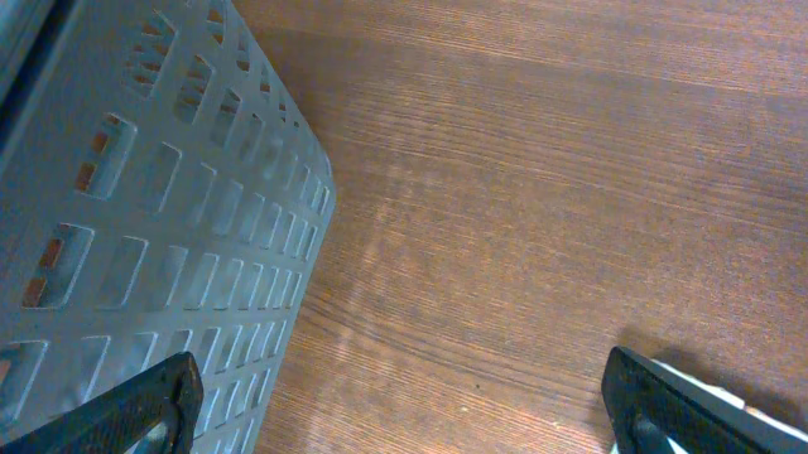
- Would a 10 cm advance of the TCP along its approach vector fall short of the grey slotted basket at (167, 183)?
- No.
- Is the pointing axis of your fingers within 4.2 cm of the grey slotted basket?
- No.
